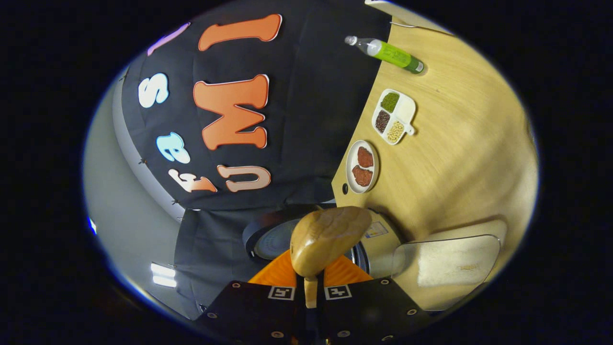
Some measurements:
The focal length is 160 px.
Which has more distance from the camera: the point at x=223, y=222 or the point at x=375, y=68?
The point at x=223, y=222.
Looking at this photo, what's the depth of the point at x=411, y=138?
0.327 m.
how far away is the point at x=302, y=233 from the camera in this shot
0.082 m.
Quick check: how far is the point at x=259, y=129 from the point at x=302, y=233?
0.604 m.
